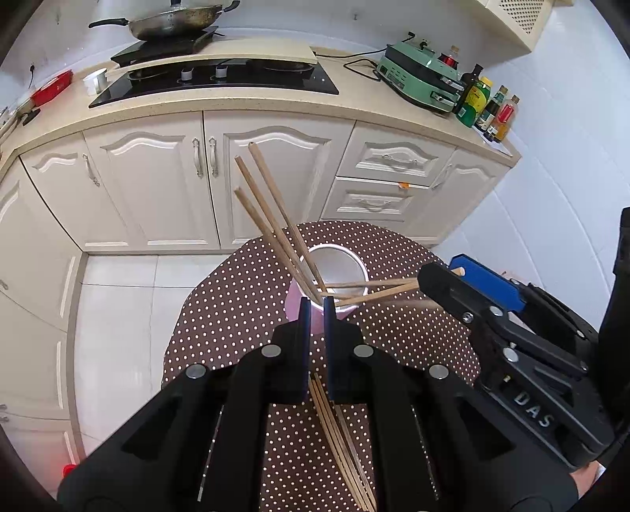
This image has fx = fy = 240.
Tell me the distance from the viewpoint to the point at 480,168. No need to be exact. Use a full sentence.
In this image, the depth of the point at 480,168 is roughly 79 centimeters.
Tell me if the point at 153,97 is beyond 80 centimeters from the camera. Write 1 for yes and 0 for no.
0
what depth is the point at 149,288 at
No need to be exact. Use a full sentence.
The point at 149,288 is at a depth of 90 centimeters.
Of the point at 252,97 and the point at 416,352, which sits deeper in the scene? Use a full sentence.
Looking at the point at 252,97 and the point at 416,352, the one further back is the point at 252,97.
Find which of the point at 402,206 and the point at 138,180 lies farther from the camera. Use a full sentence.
Looking at the point at 402,206 and the point at 138,180, the one further back is the point at 402,206.
